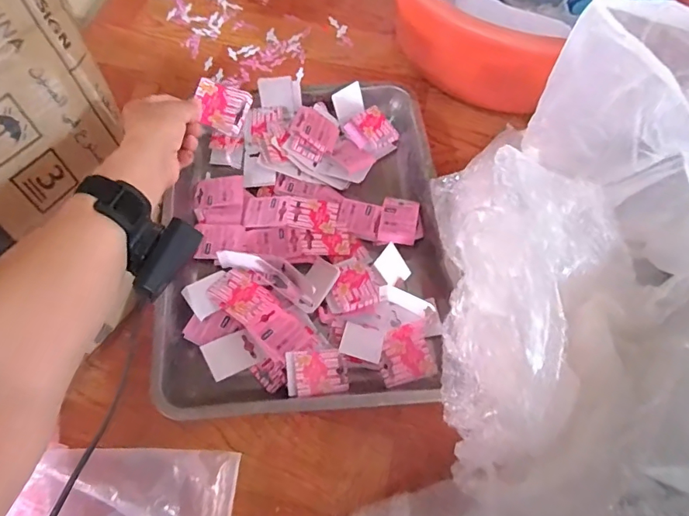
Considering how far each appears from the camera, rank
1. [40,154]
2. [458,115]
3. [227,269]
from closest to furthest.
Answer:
[40,154], [227,269], [458,115]

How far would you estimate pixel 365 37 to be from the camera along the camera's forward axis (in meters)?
0.788

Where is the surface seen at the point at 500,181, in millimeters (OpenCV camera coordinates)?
(130, -65, 401)

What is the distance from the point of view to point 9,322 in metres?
0.256

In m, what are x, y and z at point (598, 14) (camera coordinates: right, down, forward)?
(0.203, -0.197, 0.390)

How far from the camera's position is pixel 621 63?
385mm

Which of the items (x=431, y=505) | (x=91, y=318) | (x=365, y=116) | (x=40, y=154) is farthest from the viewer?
(x=365, y=116)

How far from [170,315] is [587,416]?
0.416 m

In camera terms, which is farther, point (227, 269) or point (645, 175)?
point (227, 269)

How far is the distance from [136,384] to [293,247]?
0.246 m

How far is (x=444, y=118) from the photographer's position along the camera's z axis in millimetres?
730

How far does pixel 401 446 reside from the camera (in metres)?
0.509

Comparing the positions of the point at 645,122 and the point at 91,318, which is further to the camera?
the point at 645,122

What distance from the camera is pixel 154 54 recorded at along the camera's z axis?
0.726 meters

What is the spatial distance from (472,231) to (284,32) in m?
0.568

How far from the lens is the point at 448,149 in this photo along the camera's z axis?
690 millimetres

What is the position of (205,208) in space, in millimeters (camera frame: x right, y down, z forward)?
(-189, -67, 599)

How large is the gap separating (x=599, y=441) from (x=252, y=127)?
1.770ft

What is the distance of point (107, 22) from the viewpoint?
76.9 cm

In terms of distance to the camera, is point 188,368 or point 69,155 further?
point 188,368

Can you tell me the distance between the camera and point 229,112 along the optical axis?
46.0 cm

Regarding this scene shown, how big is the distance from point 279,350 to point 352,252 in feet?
0.523

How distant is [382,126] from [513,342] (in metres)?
0.413
